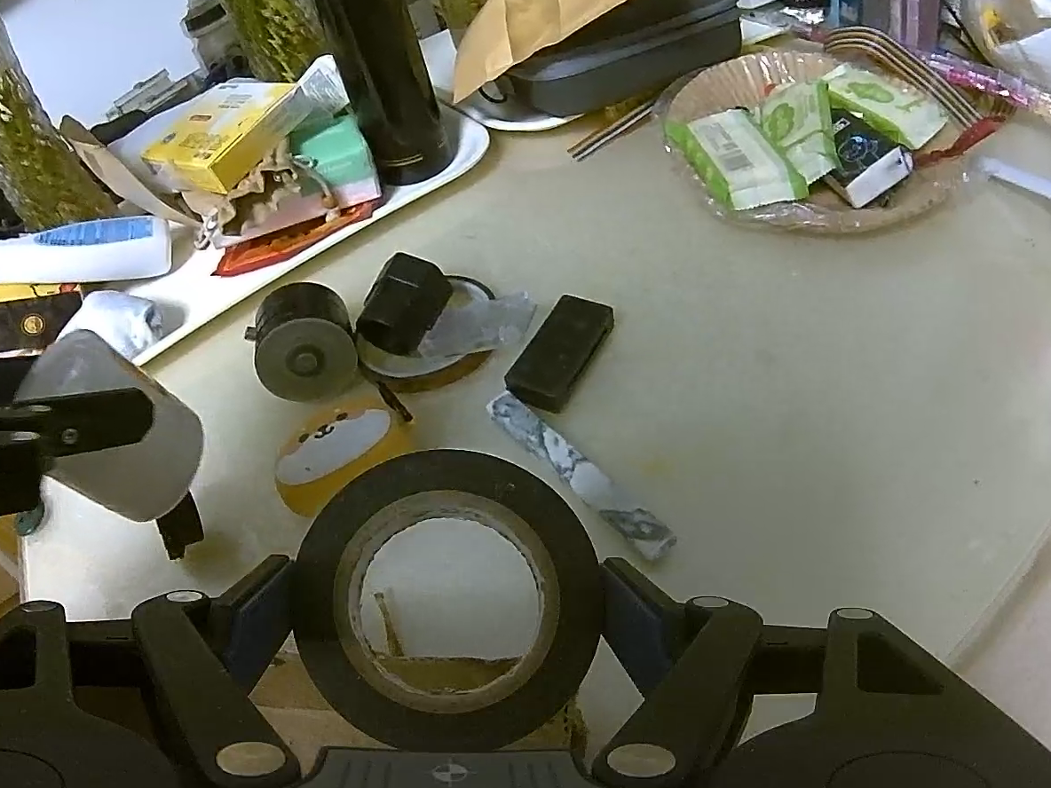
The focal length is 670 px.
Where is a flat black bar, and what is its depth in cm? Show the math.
Pixel: (560, 353)
Edges: (534, 334), (588, 368)
Span in the image = √((588 - 534)² + (368 - 334)²) = 64 px
True span ≈ 3.4 cm
Distance = focal length × true span / span in the image = 670 × 3.4 / 64 = 35.6 cm
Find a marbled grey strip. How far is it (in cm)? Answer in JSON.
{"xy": [582, 477], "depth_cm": 29.5}
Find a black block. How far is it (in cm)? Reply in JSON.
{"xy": [405, 304], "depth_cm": 36.1}
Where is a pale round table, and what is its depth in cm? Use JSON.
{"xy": [813, 415], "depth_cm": 28.9}
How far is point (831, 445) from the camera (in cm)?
27.6
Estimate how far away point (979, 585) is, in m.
0.212
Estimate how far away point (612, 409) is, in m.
0.327
